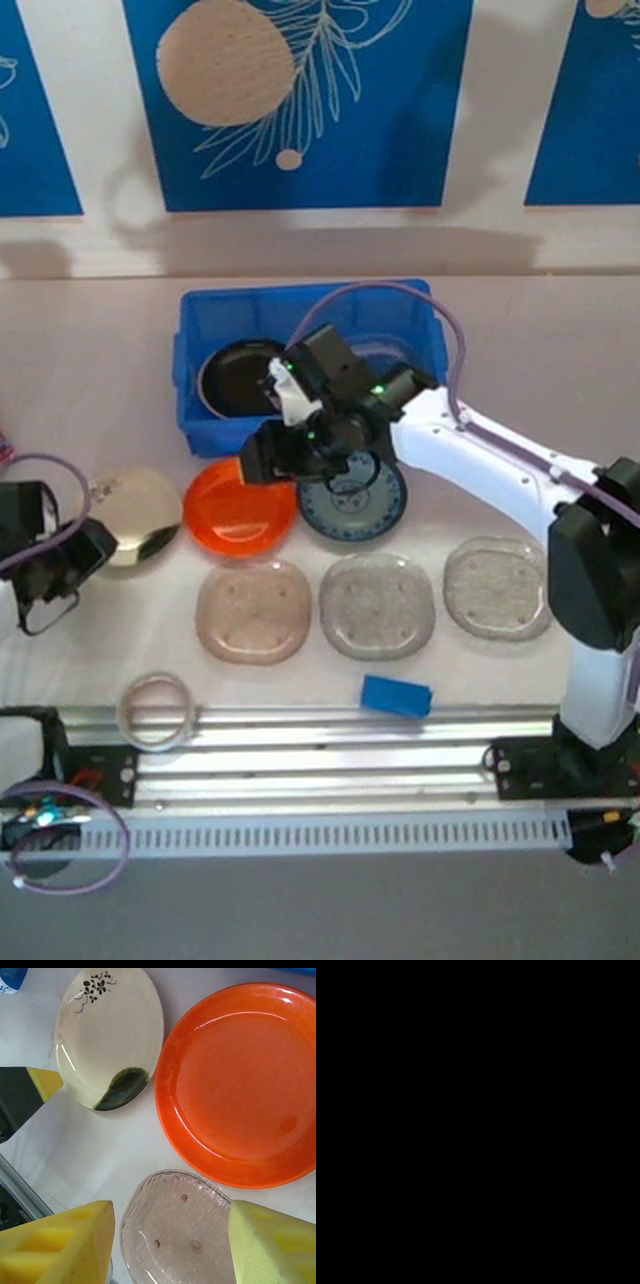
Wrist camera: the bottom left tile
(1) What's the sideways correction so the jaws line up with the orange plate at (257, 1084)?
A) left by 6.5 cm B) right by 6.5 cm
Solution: B)
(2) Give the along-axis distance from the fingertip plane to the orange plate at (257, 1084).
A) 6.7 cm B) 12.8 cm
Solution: B)
